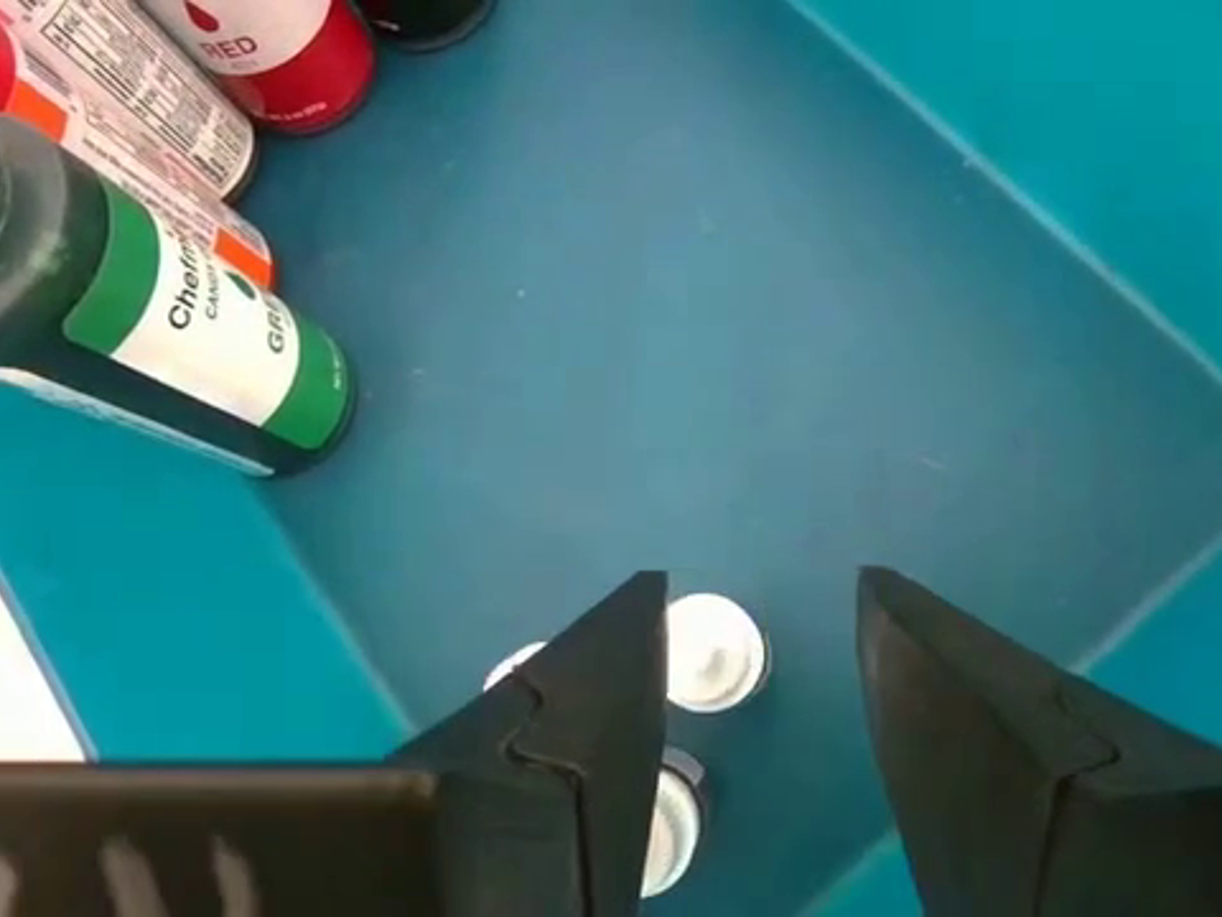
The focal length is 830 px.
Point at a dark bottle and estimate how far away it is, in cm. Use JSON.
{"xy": [44, 289], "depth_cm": 10.9}
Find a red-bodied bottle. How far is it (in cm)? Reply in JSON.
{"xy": [288, 54], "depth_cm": 17.5}
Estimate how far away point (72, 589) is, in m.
0.12
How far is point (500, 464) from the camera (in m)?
0.17
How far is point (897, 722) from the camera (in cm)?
9.0
